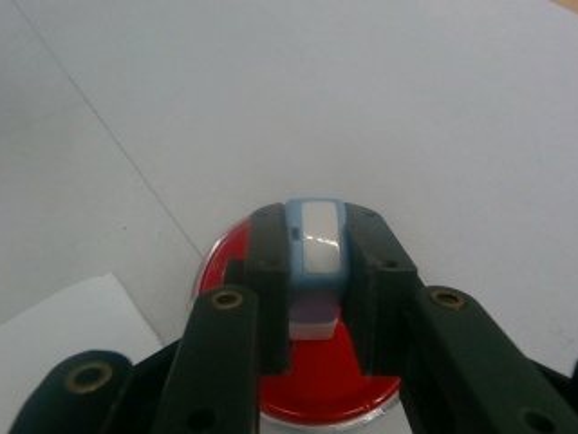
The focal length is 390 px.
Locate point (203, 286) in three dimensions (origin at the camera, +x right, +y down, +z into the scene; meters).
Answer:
(-0.027, 0.022, 0.121)

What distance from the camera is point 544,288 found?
0.155 meters

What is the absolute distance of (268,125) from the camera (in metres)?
0.195

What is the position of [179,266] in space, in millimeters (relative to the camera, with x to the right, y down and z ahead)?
(-43, 19, 152)

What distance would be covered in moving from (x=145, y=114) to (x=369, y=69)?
0.411 ft

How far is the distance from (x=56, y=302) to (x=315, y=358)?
0.096 metres

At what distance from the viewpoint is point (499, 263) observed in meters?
0.160

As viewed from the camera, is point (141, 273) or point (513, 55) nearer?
point (141, 273)

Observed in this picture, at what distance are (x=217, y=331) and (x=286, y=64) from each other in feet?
0.630

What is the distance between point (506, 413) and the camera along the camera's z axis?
1.85 inches

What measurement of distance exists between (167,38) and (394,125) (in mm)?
142

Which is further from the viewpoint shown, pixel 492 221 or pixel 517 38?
pixel 517 38

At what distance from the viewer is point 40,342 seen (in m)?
0.133

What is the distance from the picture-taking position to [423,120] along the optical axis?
0.667 feet

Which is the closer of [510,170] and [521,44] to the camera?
[510,170]

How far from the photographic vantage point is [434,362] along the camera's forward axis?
6.1 cm

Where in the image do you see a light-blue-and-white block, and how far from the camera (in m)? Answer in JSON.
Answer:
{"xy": [315, 243], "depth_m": 0.090}

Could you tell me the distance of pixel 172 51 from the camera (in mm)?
224
